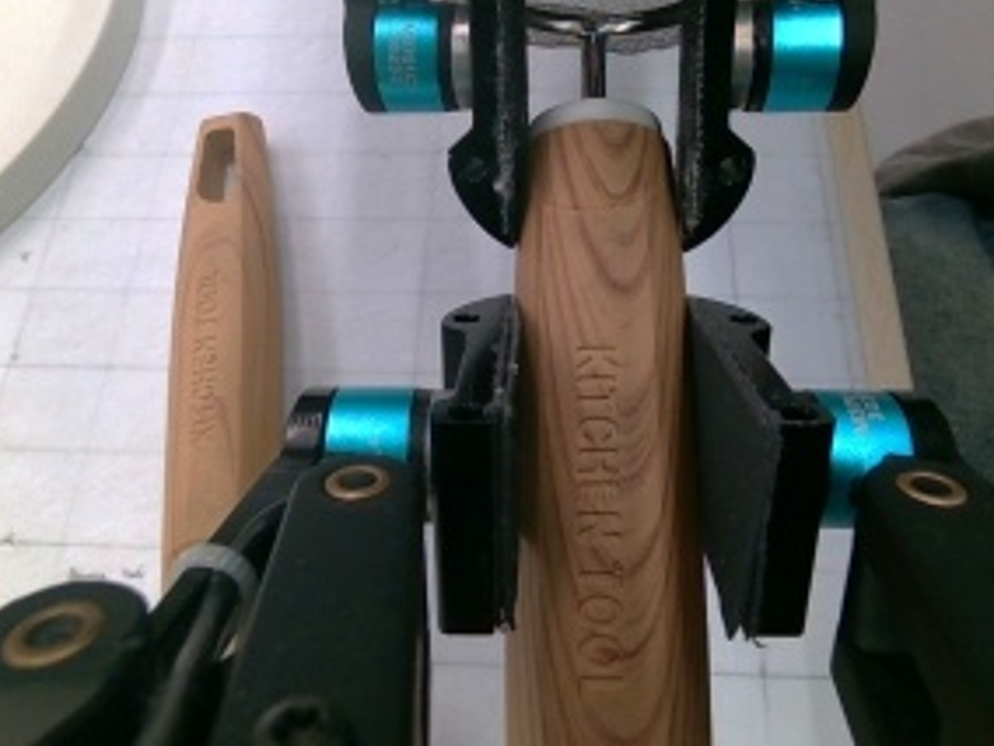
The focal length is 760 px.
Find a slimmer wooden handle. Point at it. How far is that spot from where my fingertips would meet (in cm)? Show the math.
Where the fingertips would meet: pixel (590, 374), depth ≈ 11.4 cm
Slimmer wooden handle: pixel (218, 362), depth ≈ 15.2 cm
Forward = object depth - fingertip depth = 15.2 - 11.4 = 3.8 cm
Right of the fingertips ≈ -7.1 cm
Down from the fingertips ≈ 0.0 cm
Straight-line distance = sqrt(forward^2 + right^2 + down^2) = sqrt(3.8^2 + (-7.1)^2 + 0.0^2) = 8.1 cm
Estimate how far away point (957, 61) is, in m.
0.94
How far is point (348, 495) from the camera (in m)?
0.06
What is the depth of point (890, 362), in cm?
16.8
